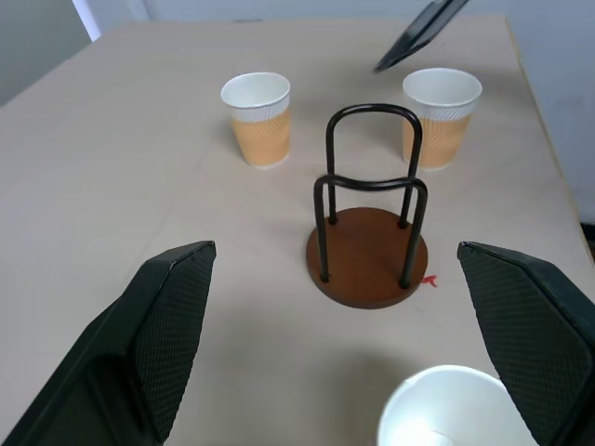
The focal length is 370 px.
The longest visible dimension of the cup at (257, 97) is 10.5 cm.
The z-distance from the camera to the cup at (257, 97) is 41.7 cm.
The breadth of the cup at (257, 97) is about 6.3 cm.
